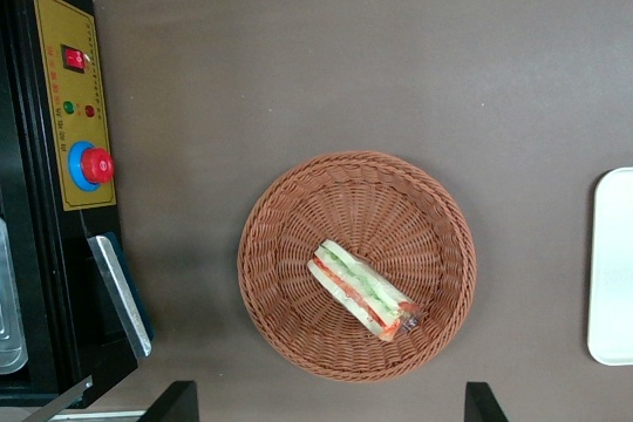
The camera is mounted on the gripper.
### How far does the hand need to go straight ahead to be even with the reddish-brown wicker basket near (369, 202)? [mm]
429

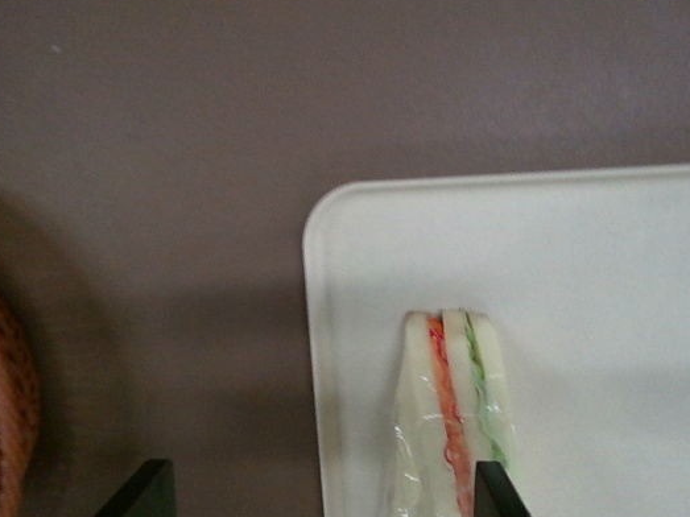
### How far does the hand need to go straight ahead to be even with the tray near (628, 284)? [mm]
118

